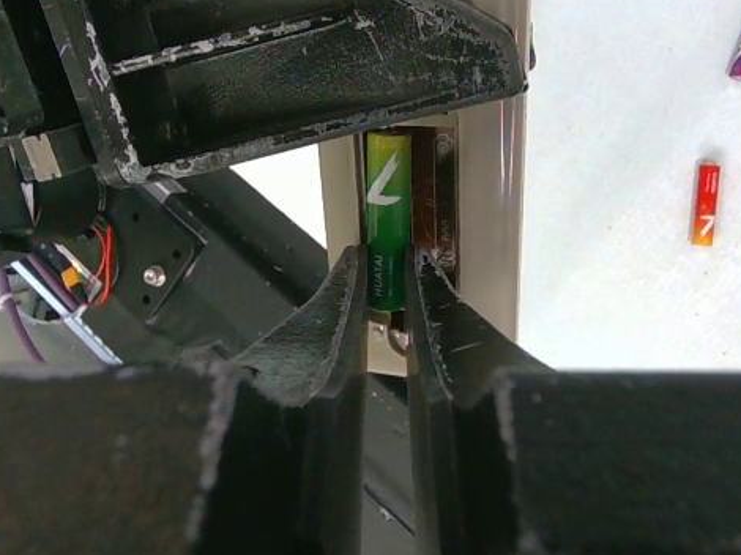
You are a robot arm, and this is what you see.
If someone dragged the green battery at x=390, y=147 to the red battery at x=708, y=174, would that drag bring the object closer to the camera or farther from it?

farther

To open up space between the gripper and the red battery at x=708, y=174, which way should the gripper move sideways?

left

Can you tell me if the green battery at x=390, y=147 is right or left of the red battery at x=708, y=174 in this shot?

left

